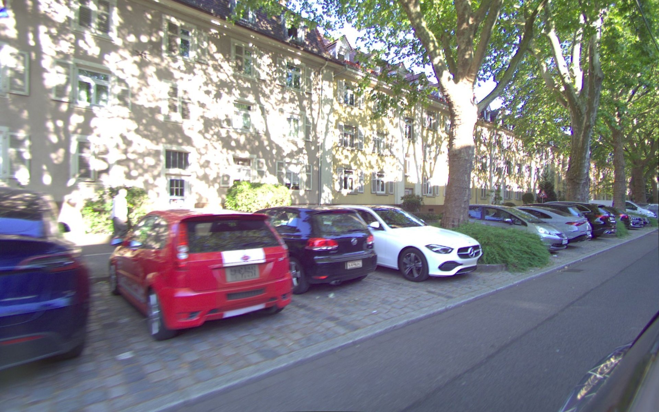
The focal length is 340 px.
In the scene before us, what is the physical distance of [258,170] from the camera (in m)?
18.8

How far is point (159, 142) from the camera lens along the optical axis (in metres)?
15.5

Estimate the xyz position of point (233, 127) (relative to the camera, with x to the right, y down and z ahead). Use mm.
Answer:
(-4848, -3812, 18054)

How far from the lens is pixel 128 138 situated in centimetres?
1468

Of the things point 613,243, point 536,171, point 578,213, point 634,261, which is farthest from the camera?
point 536,171

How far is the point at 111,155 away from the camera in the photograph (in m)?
14.3

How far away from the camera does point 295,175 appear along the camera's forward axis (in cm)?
2077

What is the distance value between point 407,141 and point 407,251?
73.5ft

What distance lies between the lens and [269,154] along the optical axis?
1926 centimetres

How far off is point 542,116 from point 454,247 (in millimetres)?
30756

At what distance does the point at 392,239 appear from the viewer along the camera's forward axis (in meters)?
7.20

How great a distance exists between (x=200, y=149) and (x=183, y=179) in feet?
5.38

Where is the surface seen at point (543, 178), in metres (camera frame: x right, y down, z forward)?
(27.91, -2.87, 43.61)

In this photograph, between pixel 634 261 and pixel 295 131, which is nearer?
pixel 634 261

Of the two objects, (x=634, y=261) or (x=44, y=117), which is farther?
(x=44, y=117)

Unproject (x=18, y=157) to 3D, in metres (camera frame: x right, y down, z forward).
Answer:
(-11.12, -1.58, 12.37)

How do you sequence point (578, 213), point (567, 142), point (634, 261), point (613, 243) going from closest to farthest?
point (634, 261)
point (578, 213)
point (613, 243)
point (567, 142)

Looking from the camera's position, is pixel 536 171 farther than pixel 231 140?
Yes

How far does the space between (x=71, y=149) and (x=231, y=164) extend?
6.69m

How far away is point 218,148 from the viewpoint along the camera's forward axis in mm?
17308

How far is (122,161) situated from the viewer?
1455 cm

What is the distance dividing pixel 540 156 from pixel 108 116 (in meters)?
52.2

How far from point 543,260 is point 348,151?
1598cm
